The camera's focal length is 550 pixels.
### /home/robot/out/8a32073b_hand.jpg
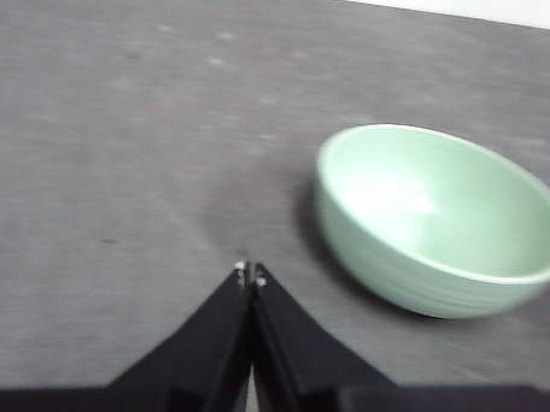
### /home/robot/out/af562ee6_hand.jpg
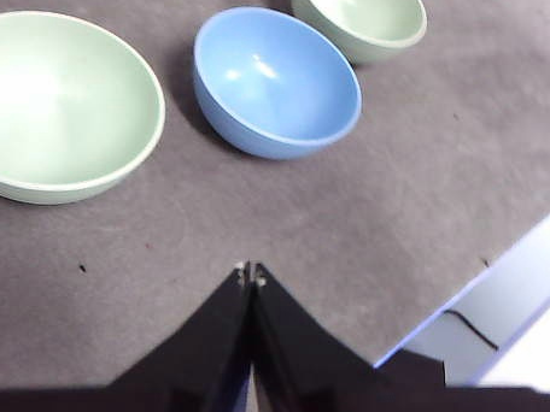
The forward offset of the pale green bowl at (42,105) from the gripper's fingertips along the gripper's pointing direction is 26.3 cm.
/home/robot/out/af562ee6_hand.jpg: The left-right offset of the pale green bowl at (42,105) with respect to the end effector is 14.6 cm left.
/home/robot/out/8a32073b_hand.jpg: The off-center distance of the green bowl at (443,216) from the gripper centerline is 12.5 cm right.
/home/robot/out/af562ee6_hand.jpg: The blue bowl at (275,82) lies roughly 36.2 cm from the fingertips.
